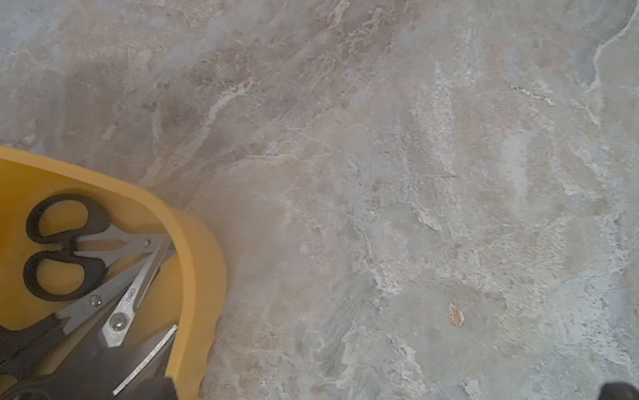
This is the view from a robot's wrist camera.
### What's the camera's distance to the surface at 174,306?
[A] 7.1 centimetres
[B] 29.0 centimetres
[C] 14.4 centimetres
B

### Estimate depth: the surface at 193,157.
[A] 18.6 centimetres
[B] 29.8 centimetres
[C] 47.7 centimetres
B

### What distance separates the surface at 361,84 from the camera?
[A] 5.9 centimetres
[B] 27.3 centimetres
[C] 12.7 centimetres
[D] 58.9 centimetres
B

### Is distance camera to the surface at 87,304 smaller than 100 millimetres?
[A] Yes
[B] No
B

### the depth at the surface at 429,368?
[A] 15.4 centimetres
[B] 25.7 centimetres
B

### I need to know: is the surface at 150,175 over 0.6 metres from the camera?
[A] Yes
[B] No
B

